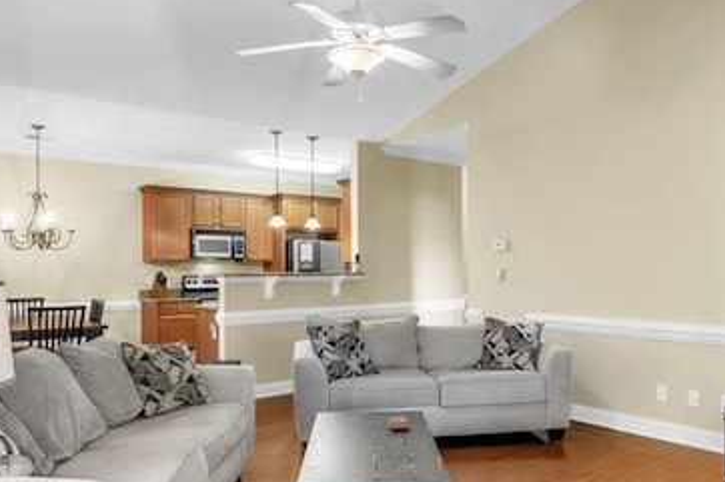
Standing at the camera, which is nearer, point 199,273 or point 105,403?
point 105,403

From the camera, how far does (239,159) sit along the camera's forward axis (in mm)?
7837

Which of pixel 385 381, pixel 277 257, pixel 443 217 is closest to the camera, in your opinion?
pixel 385 381

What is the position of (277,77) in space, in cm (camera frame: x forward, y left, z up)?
(509, 69, 133)

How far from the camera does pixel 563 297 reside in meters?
4.78

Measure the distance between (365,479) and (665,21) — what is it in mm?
3798

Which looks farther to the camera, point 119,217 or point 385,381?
point 119,217

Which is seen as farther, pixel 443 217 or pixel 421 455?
pixel 443 217

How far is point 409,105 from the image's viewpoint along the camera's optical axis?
5.91m

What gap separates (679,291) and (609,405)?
1.02 meters

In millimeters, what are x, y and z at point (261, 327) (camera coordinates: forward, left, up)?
(5737, 963, -840)

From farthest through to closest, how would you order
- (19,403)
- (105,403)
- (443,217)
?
(443,217) > (105,403) > (19,403)

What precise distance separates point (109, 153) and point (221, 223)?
5.43ft

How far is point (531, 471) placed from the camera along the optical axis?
351 centimetres

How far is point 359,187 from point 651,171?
3.15 metres

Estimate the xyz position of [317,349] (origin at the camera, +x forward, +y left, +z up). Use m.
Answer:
(4.25, 0.32, -0.78)

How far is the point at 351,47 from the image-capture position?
2973 mm

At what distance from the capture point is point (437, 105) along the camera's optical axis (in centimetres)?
604

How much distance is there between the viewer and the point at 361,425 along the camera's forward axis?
2.94 metres

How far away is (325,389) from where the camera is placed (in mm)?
4033

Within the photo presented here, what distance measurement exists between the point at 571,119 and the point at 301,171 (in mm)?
4592

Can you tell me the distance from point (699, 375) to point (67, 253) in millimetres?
6827

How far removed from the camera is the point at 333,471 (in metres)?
2.29
